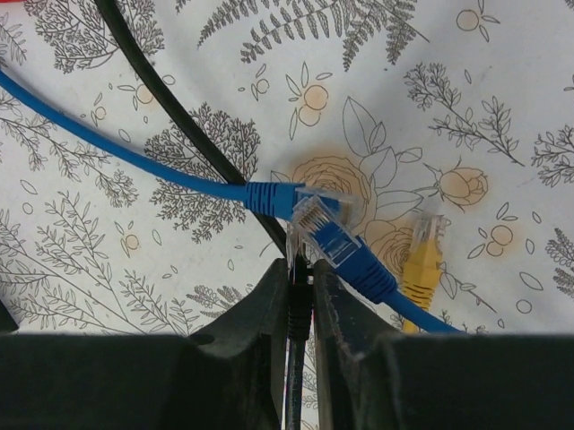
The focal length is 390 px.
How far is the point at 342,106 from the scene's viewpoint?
0.165m

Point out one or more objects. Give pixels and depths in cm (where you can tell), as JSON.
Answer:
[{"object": "black cable", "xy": [179, 112]}, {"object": "yellow plug", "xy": [423, 260], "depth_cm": 15.7}, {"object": "blue plug", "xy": [350, 255], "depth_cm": 12.2}]

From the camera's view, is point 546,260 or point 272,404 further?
point 546,260

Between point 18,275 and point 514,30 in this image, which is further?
point 18,275

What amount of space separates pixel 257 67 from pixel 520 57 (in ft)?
0.350

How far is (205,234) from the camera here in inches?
7.37

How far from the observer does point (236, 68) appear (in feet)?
0.569

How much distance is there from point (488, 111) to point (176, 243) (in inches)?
5.94

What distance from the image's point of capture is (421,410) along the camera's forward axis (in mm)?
30

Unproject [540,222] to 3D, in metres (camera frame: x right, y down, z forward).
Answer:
(0.104, 0.003, 0.153)

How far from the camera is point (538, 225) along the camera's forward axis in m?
0.153

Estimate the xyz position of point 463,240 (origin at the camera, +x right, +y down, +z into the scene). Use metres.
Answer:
(0.075, 0.011, 0.161)

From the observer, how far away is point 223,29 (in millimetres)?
172

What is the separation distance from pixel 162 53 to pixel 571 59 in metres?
0.171

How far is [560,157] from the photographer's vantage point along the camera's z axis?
0.487ft

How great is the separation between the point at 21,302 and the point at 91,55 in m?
0.138

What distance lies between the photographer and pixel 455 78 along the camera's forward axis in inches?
6.05

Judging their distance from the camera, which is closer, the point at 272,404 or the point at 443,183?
the point at 272,404
